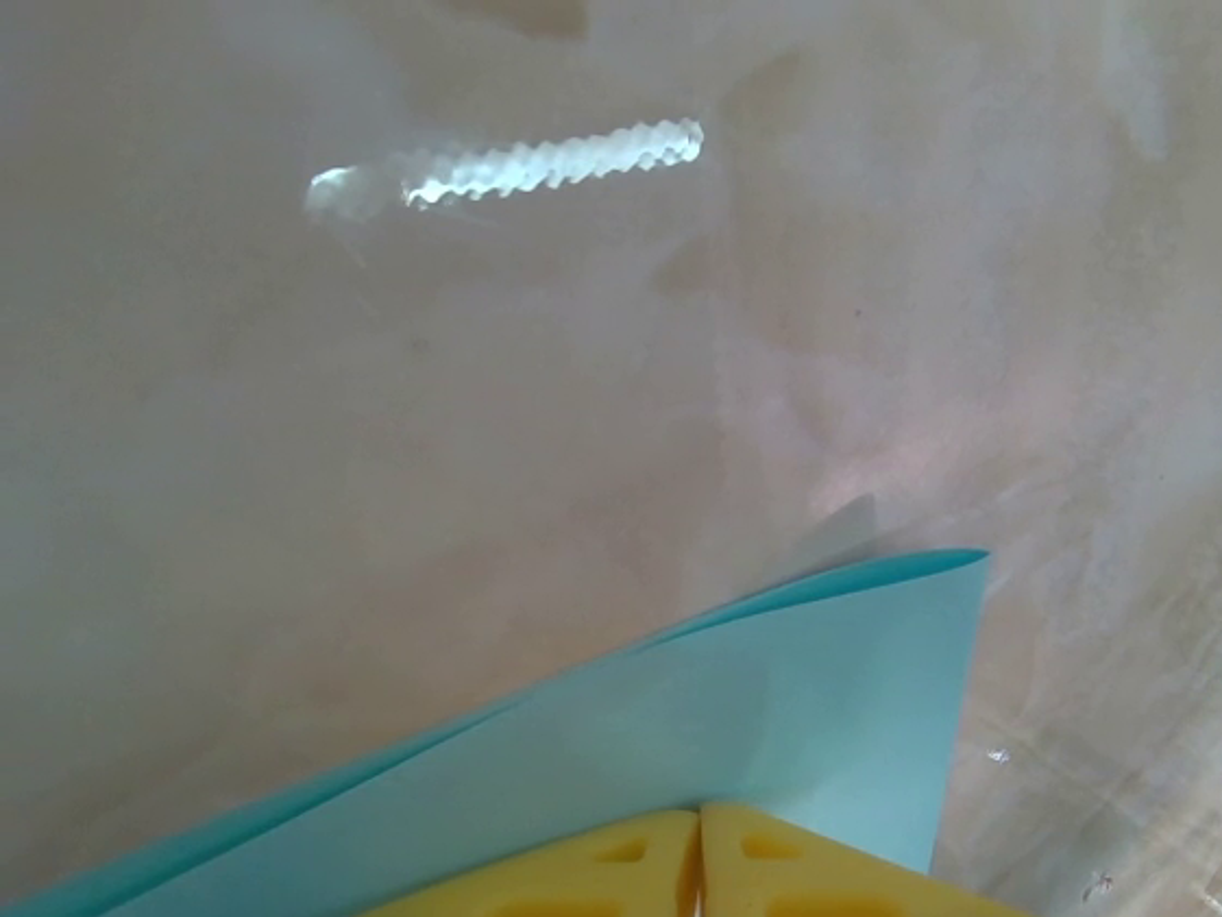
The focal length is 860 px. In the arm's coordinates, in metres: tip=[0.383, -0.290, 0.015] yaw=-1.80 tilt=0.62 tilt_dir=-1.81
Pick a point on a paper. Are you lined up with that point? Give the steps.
Paper: at (831, 689)
Spot straight below the gripper: (690, 843)
Error right in the image ≈ 0.016 m
Error up in the image ≈ 0.016 m
Image right, in the arm's axes = (cos(yaw), sin(yaw)) = (cos(-1.80), sin(-1.80)) = (-0.227, -0.974)
Image up, in the arm's axes = (-sin(yaw), cos(yaw)) = (0.974, -0.227)
Move = error right × image right + error up × image up = 0.016 × (-0.227, -0.974) + 0.016 × (0.974, -0.227) = (0.012, -0.019) m
Goal = tip + move = (0.383, -0.290) + (0.012, -0.019) = (0.395, -0.309) m
Length of the move = √(0.012² + (-0.019)²) = 0.022 m
Lined up (within 0.02 m)? 0.022 ≥ 0.02, so no
